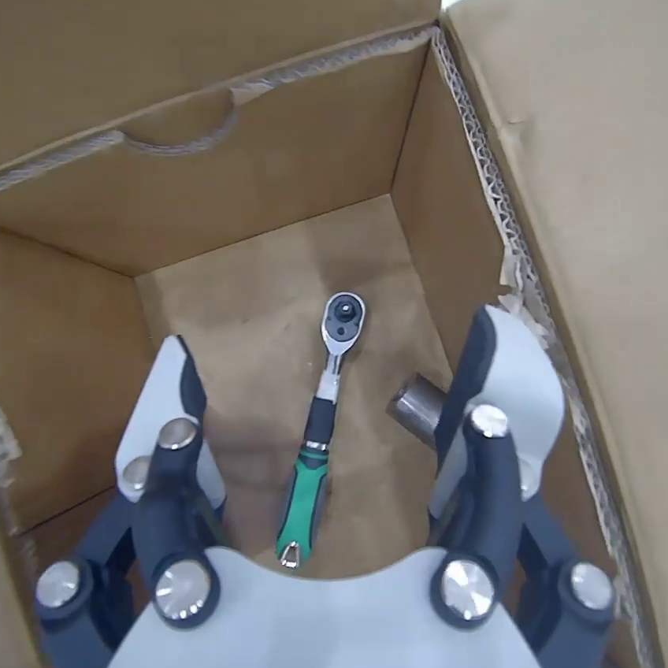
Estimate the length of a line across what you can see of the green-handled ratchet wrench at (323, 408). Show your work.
True span ≈ 19.8 cm
Edges: (289, 567), (349, 292)
Span in pixels = √((349 - 289)² + (567 - 292)²) = 281 px
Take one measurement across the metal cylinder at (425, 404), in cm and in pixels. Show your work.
True span ≈ 3.6 cm
Edges: (408, 430), (438, 387)
Span in pixels = √((438 - 408)² + (430 - 387)²) = 52 px
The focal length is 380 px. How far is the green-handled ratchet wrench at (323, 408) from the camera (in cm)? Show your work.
Distance = focal length · true span / span in pixels = 380 · 19.8 / 281 = 26.8 cm
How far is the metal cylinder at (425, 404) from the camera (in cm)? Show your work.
Distance = focal length · true span / span in pixels = 380 · 3.6 / 52 = 26.3 cm
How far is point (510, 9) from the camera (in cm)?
13.6
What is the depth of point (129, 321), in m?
0.285
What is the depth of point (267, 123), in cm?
17.9
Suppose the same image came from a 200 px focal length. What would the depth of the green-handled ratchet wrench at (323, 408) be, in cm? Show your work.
Distance = focal length · true span / span in pixels = 200 · 19.8 / 281 = 14.1 cm
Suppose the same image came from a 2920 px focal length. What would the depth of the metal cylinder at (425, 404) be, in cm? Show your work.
Distance = focal length · true span / span in pixels = 2920 · 3.6 / 52 = 202.2 cm
